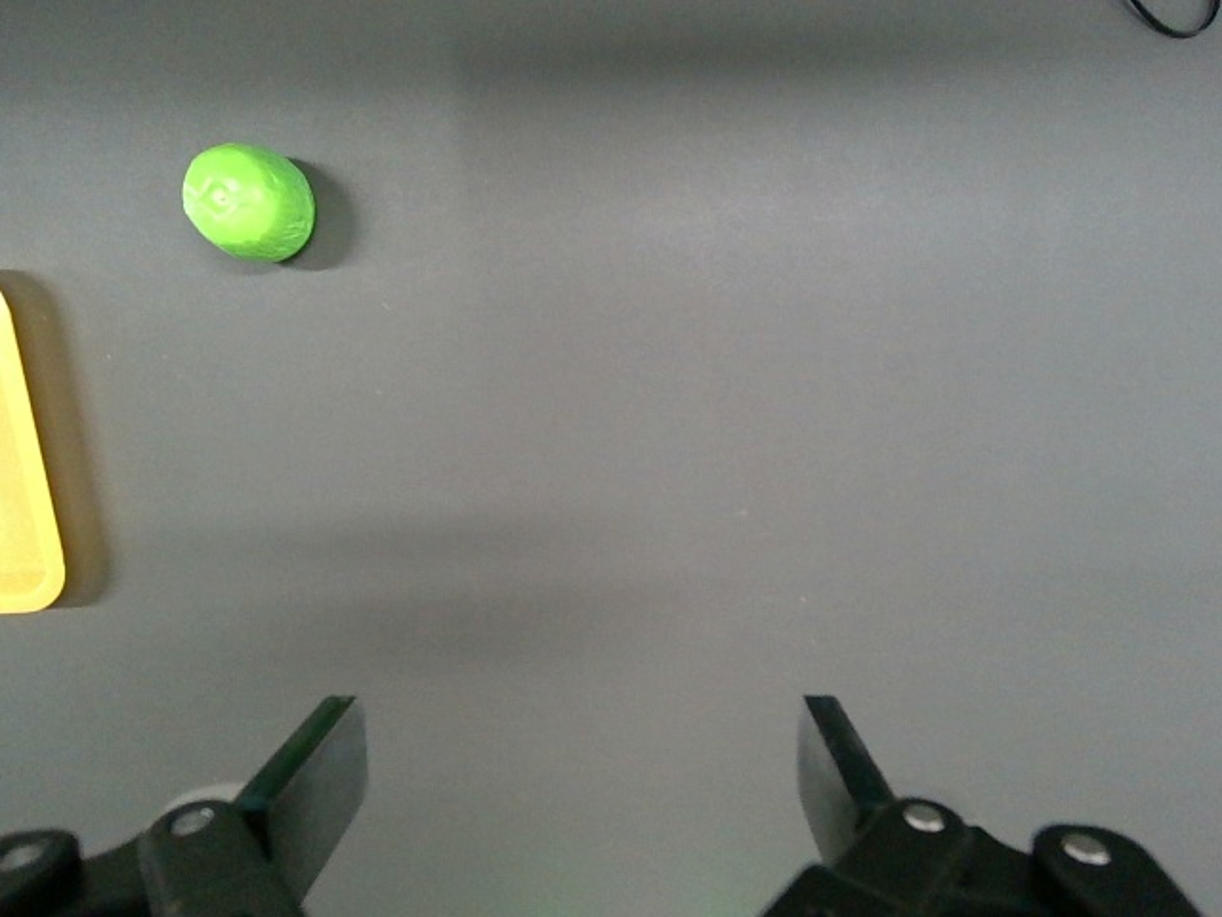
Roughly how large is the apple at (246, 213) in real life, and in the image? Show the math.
Actual size ≈ 7.2 cm
Edges: (238, 256), (260, 147)
Apparent size = √((260 − 238)² + (256 − 147)²) = 111 px
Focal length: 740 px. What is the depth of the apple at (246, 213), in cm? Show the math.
Distance from the camera = focal length × actual size ÷ apparent size = 740 × 7.2 ÷ 111 = 48.0 cm
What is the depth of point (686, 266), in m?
0.53
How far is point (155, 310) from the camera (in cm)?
54.4
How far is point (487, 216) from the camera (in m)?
0.53
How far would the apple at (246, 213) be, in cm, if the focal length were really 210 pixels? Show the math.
Distance from the camera = focal length × actual size ÷ apparent size = 210 × 7.2 ÷ 111 = 13.6 cm
